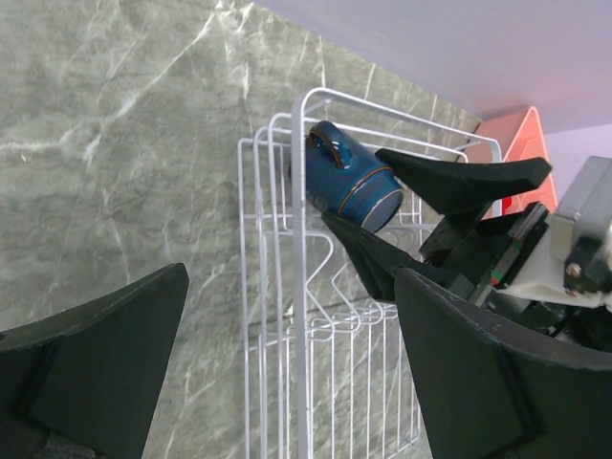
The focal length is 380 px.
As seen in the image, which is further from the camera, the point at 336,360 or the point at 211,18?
the point at 336,360

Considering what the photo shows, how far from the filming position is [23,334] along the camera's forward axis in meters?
0.08

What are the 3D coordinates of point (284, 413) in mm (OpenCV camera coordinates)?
(-20, 180, 370)

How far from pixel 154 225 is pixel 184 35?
15.1 centimetres

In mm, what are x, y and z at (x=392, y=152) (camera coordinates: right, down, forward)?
(68, -62, 290)

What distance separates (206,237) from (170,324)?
18.2cm

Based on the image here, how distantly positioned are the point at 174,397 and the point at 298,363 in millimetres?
124

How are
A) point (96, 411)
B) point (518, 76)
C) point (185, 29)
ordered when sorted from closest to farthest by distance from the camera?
point (96, 411)
point (185, 29)
point (518, 76)

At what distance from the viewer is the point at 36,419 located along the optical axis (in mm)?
68

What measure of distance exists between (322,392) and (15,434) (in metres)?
0.37

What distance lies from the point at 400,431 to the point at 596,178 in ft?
1.48

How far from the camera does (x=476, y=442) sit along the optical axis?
81mm

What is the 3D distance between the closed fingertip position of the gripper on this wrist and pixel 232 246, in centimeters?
18.7

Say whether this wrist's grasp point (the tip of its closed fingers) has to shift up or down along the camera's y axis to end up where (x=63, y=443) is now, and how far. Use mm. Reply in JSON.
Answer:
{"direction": "down", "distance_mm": 27}

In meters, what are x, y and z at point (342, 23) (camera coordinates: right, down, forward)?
(0.039, -0.213, 0.379)

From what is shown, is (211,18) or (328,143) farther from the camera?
(211,18)

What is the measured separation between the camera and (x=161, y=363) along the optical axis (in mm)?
125

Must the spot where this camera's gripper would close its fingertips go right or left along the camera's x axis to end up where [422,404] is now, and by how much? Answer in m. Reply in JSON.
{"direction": "right", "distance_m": 0.043}

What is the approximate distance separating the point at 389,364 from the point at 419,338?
1.309 ft

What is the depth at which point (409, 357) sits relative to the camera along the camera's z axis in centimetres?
13.1

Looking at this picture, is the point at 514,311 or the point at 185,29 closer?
the point at 514,311

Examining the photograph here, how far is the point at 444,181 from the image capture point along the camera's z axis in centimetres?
27.0

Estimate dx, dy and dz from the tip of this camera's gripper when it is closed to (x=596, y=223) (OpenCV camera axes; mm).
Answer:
(129, -21, 7)

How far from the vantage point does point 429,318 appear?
110 mm

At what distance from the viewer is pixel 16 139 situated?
22.4 centimetres

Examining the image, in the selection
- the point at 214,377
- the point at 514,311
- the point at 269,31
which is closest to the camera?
the point at 514,311

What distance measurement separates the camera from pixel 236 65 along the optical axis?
325mm
